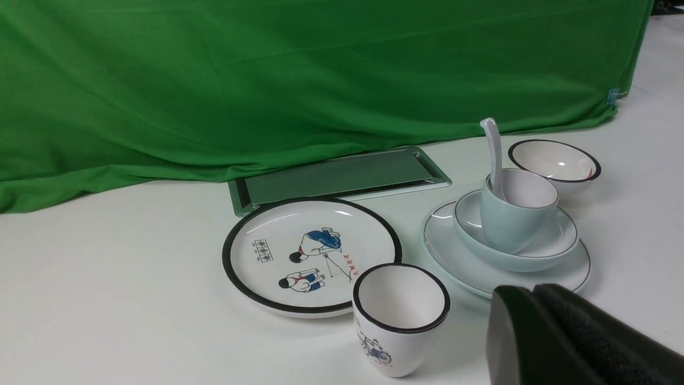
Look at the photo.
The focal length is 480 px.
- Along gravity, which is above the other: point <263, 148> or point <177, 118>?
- The one that's higher is point <177, 118>.
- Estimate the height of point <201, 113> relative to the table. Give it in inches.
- Measured up from the table, point <201, 113> is at 3.4 inches.
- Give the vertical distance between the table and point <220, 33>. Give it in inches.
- Measured up from the table, point <220, 33> is at 7.3 inches.
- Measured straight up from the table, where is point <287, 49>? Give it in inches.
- Point <287, 49> is 6.4 inches above the table.
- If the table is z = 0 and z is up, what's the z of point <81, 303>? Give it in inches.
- Measured up from the table, point <81, 303> is at 0.0 inches.
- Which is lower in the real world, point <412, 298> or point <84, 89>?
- The one that's lower is point <412, 298>.
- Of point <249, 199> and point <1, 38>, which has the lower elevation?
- The one that's lower is point <249, 199>.
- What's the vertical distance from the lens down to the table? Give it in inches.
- The camera is 14.1 inches above the table.
